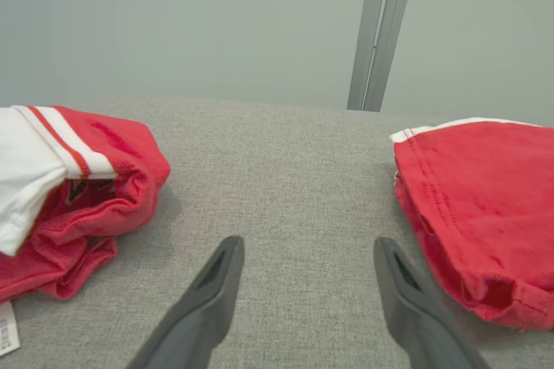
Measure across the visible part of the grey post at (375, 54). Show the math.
True span ≈ 7.3 cm
Edges: (355, 51), (392, 57)
Span in pixels = √((392 − 355)² + (57 − 51)²) = 37 px
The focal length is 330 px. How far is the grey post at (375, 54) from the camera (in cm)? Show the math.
Depth = focal length × true span / span in pixels = 330 × 7.3 / 37 = 65.1 cm
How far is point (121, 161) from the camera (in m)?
0.152
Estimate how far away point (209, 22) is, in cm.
58.7
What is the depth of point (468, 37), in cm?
59.0
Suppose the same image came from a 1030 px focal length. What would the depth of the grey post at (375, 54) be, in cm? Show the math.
Depth = focal length × true span / span in pixels = 1030 × 7.3 / 37 = 203.2 cm
